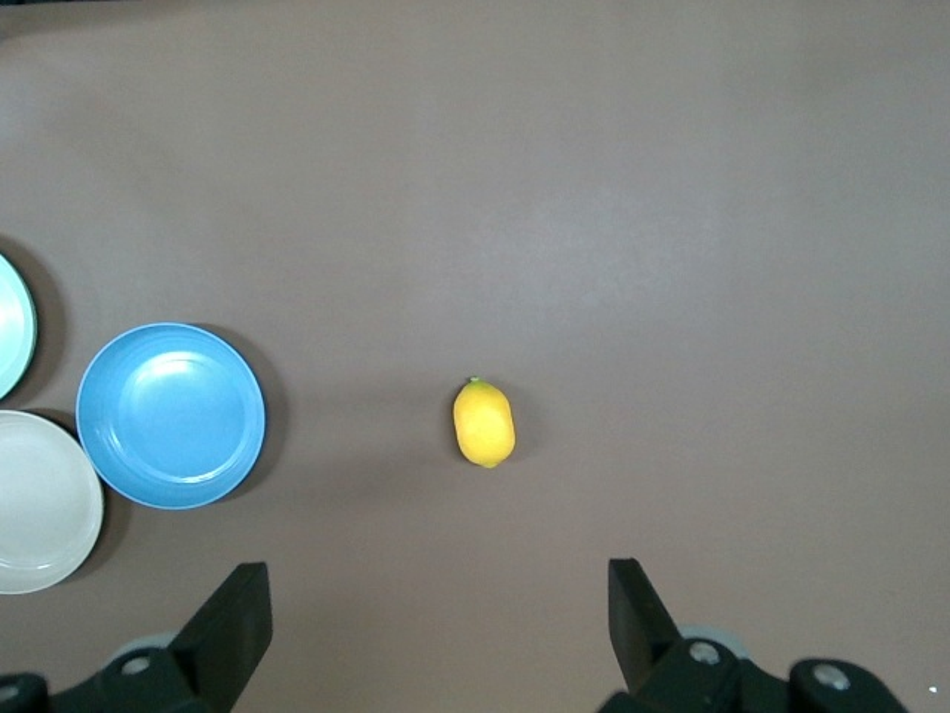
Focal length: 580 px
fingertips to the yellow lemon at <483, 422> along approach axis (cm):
39.7
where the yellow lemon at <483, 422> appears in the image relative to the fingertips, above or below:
above
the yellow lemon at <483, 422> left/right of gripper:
right
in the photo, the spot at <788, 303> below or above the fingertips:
above
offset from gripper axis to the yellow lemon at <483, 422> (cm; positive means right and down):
1.9, 4.9
